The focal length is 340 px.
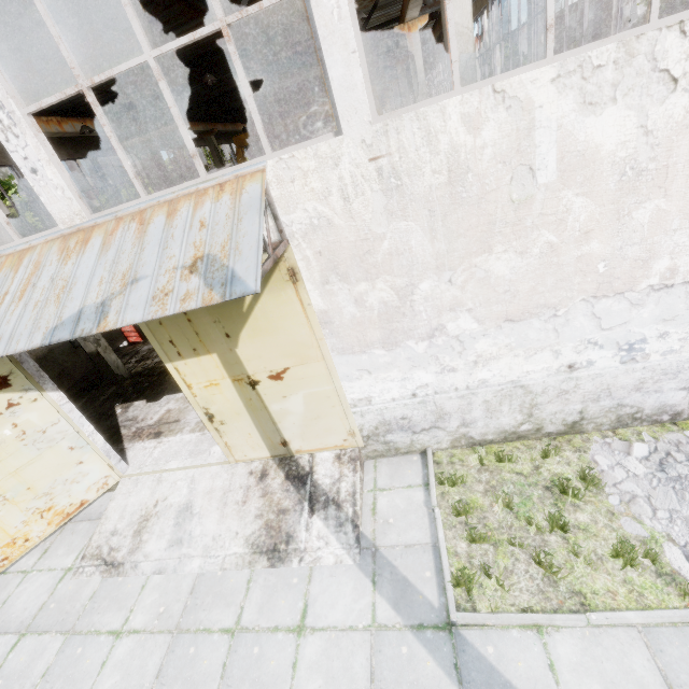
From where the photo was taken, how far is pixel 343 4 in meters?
3.34

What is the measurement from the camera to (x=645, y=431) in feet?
18.6

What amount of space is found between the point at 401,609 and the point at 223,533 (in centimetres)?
333

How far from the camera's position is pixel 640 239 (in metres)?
4.23

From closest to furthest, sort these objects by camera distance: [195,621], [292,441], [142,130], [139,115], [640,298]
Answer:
[640,298], [195,621], [292,441], [142,130], [139,115]

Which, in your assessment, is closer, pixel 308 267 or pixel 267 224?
pixel 267 224

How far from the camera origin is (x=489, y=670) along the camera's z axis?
12.6 ft

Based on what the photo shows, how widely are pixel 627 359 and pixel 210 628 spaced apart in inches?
287

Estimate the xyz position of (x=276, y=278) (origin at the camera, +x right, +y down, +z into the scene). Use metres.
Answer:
(-0.97, -0.94, 4.89)

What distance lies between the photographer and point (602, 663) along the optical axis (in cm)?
364

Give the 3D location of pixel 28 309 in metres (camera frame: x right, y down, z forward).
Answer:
(-3.83, -0.42, 4.17)

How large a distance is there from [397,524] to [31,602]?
678 cm

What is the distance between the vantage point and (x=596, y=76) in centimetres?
346

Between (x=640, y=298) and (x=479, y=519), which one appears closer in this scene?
(x=640, y=298)

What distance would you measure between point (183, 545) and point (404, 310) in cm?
572

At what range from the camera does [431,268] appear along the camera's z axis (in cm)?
464

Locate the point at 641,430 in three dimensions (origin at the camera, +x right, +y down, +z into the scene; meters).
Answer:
(4.91, 1.42, 5.70)

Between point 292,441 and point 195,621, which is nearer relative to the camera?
point 195,621

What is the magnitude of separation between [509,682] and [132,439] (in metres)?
9.07

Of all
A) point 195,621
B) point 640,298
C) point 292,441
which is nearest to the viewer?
point 640,298

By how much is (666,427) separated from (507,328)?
10.9ft

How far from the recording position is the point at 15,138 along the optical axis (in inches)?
166

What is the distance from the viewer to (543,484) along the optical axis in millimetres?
5398
